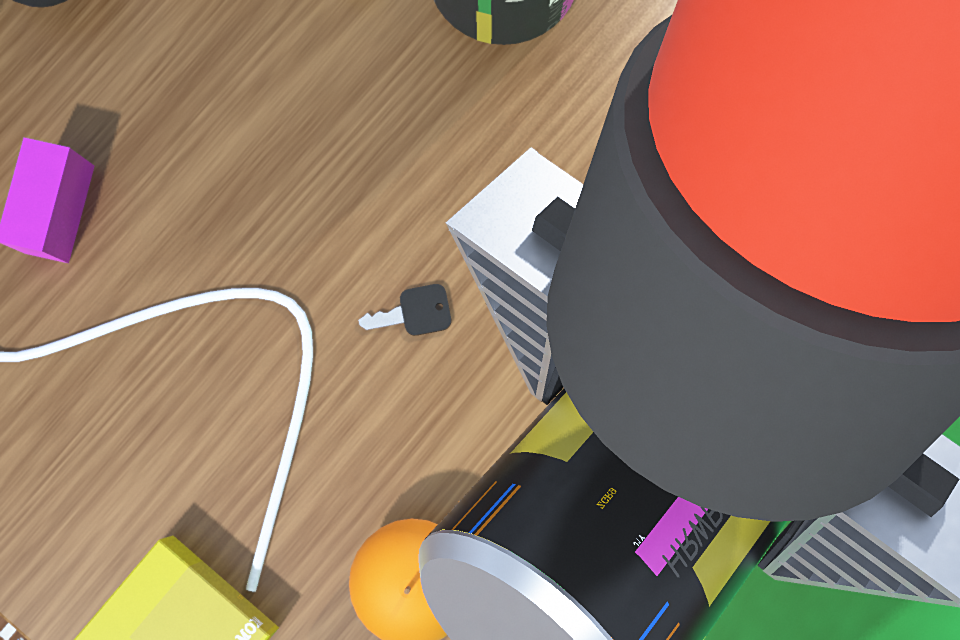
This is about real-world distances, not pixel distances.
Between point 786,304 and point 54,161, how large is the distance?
488mm

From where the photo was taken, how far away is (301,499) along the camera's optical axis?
0.605 m

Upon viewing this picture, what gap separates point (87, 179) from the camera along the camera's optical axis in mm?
619

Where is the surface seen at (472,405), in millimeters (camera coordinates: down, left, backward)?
(44, 4, -610)

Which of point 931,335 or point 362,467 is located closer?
point 931,335

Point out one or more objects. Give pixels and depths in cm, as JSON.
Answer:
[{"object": "block", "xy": [45, 200], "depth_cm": 58.4}]

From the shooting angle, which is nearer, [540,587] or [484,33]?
[540,587]

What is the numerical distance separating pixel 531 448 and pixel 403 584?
284 mm

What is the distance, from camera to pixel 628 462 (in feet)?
0.748

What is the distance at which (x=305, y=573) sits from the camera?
0.601 metres

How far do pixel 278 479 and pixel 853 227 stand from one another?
0.473 m

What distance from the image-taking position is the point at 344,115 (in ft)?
2.057

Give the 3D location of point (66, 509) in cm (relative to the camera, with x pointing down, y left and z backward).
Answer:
(9.8, 21.3, -60.5)

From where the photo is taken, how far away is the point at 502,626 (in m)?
0.270

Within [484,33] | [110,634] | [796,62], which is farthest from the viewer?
[484,33]

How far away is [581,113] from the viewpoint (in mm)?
627

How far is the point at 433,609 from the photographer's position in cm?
29.3

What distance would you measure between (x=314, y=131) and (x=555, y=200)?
1.256 feet
